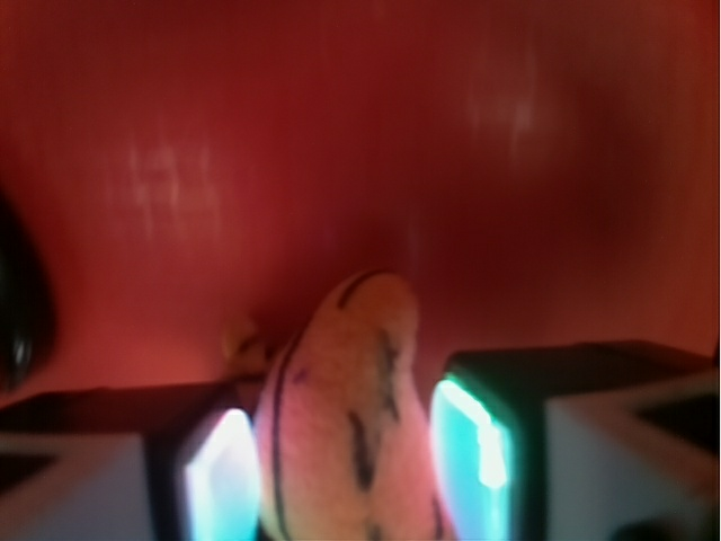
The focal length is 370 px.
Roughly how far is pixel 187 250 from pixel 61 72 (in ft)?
0.155

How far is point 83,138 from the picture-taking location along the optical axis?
0.260ft

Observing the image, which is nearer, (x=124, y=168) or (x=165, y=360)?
(x=124, y=168)

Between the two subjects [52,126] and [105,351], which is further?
[105,351]

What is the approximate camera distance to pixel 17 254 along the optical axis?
0.302 ft

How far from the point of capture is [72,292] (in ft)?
0.315

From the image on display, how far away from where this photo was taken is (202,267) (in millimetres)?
89

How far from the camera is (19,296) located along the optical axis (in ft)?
0.318

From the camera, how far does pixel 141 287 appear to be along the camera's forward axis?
0.093 metres

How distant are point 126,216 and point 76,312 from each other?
1.39 inches

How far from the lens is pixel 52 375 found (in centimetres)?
10.9

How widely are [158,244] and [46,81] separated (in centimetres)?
4.3

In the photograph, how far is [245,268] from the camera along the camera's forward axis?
88mm

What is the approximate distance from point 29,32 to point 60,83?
0.013 meters

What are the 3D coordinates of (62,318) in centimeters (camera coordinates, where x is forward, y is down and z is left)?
(10.0, 1.2, 7.9)

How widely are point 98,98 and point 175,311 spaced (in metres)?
0.052

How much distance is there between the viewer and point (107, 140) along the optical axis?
3.11 inches

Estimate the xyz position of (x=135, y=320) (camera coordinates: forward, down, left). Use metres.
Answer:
(0.097, 0.012, 0.055)

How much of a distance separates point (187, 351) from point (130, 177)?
0.047 metres

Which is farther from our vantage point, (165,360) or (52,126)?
(165,360)

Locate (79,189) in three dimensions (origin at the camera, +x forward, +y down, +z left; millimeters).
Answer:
(84, -20, 62)
